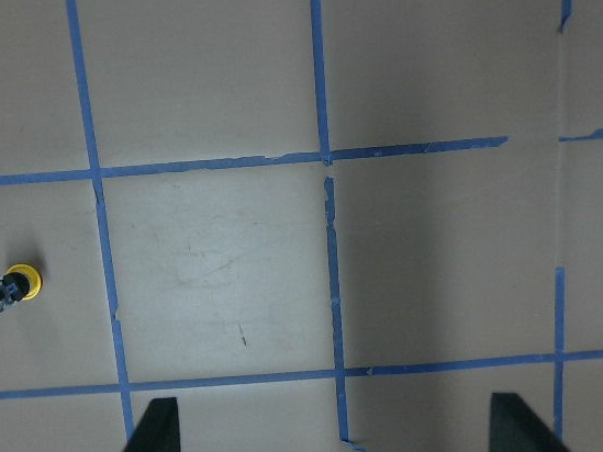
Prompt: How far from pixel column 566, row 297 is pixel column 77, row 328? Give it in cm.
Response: 53.3

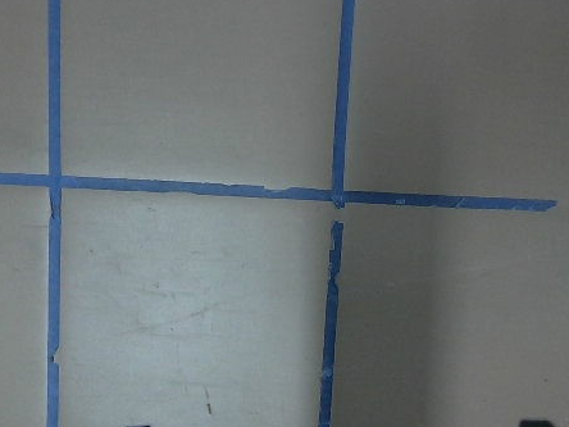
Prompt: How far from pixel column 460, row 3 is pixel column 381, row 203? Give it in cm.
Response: 17.6

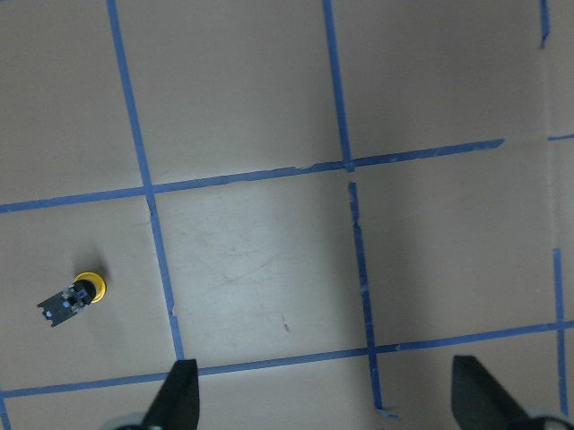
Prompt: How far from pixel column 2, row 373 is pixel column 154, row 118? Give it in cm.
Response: 38.3

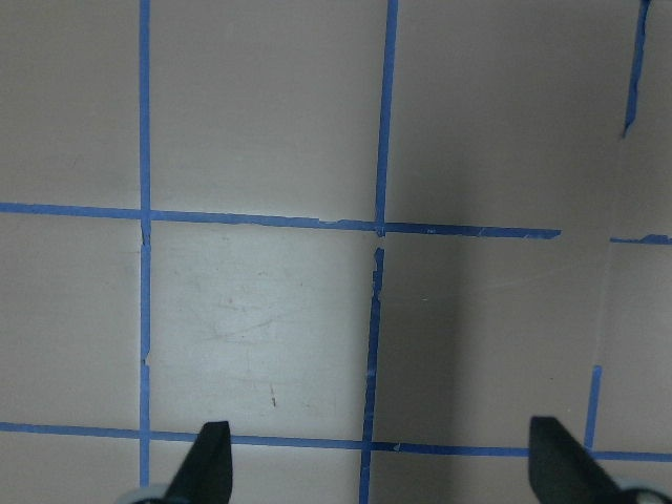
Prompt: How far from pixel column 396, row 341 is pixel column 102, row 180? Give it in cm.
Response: 34.6

